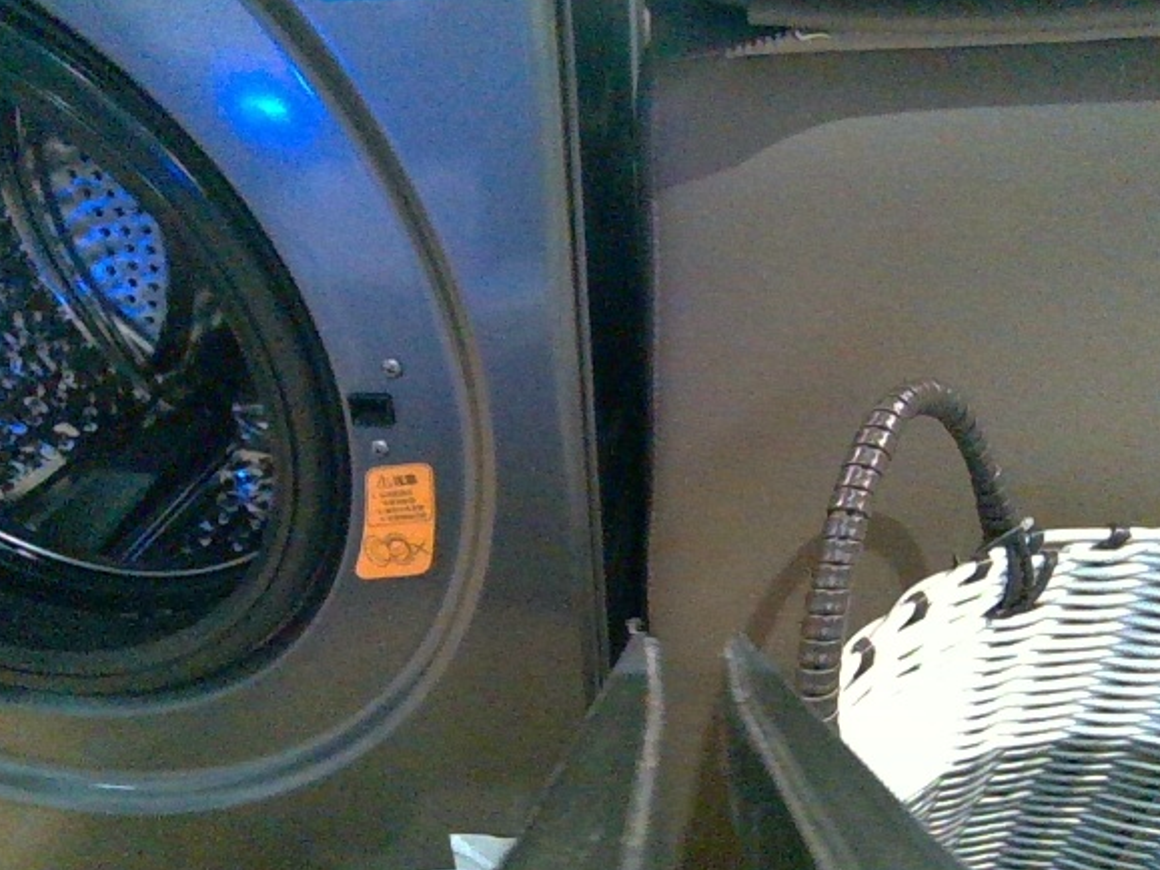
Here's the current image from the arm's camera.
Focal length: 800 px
To reach the dark handle, which way would the white-and-grey woven basket seen at (1082, 708) need to slide across the image, right or left?
left
The dark handle stays put; to reach it, must the white-and-grey woven basket seen at (1082, 708) move farther from the camera or closer to it?
closer
If the robot picked up the dark handle, which way would it have to carry it in the image to reach the white-and-grey woven basket seen at (1082, 708), down or up?
down
Looking at the orange sticker, would the dark handle have to come closer to the camera or go farther from it to end up there?
farther
